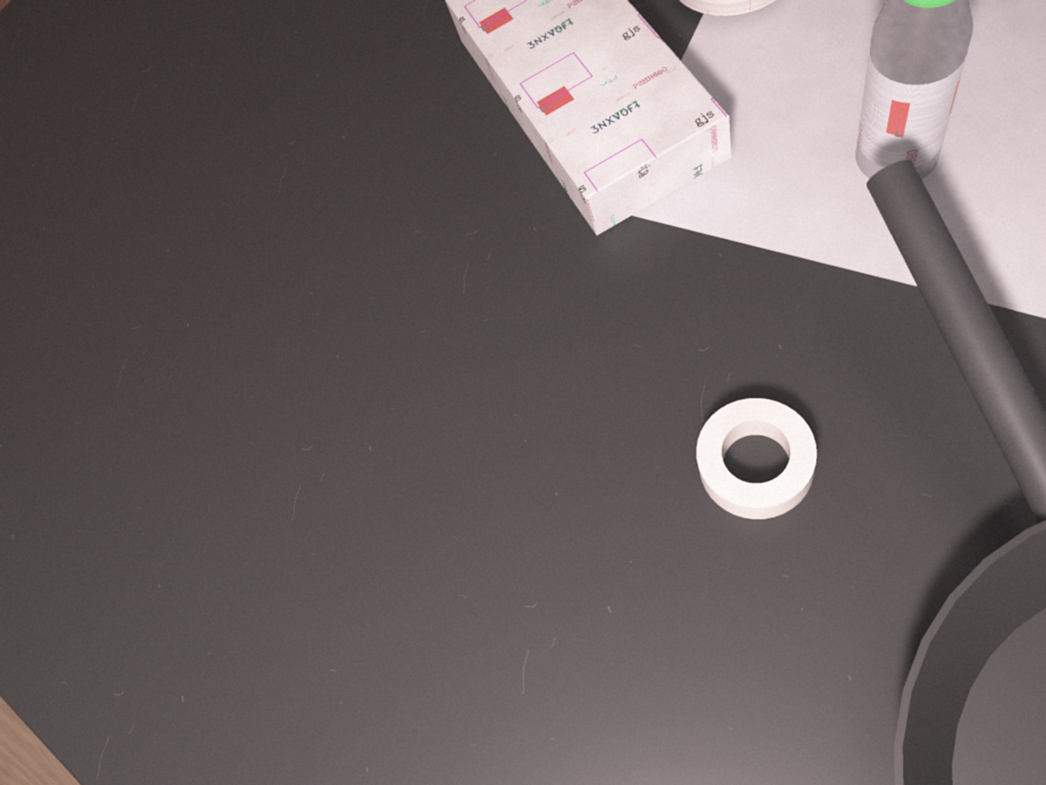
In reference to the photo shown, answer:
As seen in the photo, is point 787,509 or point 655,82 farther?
point 655,82

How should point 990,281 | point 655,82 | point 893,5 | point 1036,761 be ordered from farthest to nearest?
1. point 655,82
2. point 990,281
3. point 893,5
4. point 1036,761

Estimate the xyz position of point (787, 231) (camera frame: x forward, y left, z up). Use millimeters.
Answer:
(492, -145, 88)

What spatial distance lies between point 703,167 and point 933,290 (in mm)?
165

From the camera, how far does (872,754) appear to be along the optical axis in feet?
1.254

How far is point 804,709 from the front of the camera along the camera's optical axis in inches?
15.57

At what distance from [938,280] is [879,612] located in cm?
15.0

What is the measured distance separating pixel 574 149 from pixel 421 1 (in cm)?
21.9

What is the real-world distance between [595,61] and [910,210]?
21.2 centimetres

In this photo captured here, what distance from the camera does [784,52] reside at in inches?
21.31

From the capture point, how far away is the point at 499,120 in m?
0.574

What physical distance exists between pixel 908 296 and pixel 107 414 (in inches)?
18.40

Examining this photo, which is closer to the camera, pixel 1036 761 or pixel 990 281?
pixel 1036 761

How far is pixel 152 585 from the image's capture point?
1.637 ft

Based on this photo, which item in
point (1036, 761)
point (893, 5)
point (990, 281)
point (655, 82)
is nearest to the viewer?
point (1036, 761)

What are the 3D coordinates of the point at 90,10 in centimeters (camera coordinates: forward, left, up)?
(72.5, 34.9, 30.7)

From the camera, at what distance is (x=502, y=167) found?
1.832ft

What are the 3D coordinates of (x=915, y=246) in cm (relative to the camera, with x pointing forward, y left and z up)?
(40.0, -17.4, 6.5)

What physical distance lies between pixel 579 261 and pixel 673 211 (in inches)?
2.39

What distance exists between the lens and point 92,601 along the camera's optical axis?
50.4cm

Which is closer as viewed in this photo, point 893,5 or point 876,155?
point 893,5

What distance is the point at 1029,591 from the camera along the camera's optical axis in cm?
37.6

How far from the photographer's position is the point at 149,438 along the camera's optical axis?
54.0 centimetres
